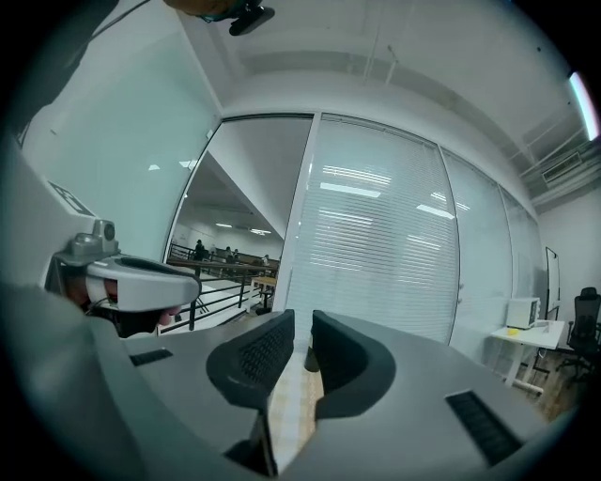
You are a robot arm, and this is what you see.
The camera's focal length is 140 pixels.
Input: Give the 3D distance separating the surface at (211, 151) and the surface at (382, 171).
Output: 169 centimetres.
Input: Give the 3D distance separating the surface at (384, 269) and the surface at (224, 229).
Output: 453 centimetres.
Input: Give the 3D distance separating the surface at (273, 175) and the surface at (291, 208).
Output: 265 centimetres.
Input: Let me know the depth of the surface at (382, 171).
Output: 80 centimetres.
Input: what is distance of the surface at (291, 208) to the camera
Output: 76 centimetres.
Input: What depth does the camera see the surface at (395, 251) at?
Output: 69 centimetres.
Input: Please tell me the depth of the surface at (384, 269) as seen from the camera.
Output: 67 centimetres.
